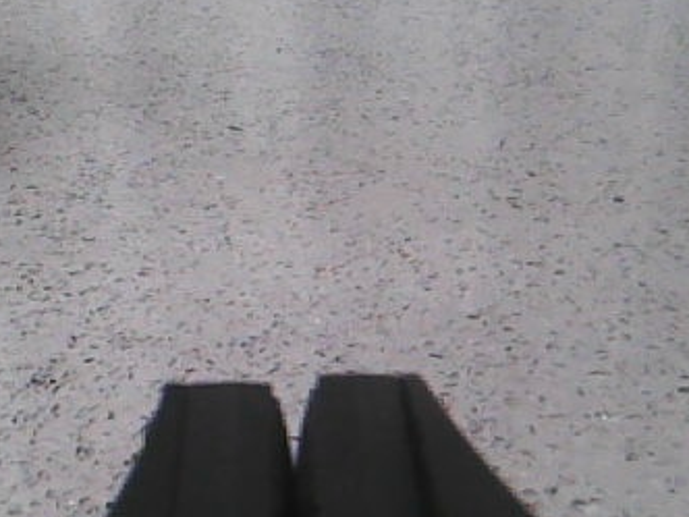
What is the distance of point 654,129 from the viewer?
13.61 inches

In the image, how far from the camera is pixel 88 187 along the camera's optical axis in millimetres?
317

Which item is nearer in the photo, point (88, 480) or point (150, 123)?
point (88, 480)

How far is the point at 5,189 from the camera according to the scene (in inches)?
12.44

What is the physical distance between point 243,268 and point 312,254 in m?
0.020

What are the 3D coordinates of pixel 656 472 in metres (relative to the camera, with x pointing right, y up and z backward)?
(0.064, -0.043, -0.221)

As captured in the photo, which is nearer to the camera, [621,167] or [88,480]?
[88,480]

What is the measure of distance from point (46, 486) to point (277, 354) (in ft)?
0.207

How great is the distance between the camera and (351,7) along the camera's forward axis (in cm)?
44.7

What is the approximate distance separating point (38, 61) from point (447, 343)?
23.2 centimetres

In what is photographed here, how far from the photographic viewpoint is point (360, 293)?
27.0 centimetres

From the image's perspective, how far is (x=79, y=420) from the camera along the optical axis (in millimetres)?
231

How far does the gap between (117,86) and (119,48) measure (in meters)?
0.038

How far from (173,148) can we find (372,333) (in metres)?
0.118

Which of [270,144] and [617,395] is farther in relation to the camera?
[270,144]

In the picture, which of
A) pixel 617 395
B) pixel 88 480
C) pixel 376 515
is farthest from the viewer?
pixel 617 395

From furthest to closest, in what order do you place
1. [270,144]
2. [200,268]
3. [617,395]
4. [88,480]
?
[270,144]
[200,268]
[617,395]
[88,480]

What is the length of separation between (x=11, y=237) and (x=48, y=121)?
77mm

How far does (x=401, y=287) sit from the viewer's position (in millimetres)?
273

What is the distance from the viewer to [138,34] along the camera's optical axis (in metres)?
0.425

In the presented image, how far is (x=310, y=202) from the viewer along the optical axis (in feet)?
1.014

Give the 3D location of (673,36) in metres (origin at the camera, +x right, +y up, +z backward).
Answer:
(0.130, 0.089, -0.414)

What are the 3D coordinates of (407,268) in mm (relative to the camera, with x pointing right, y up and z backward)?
(17, -3, -280)
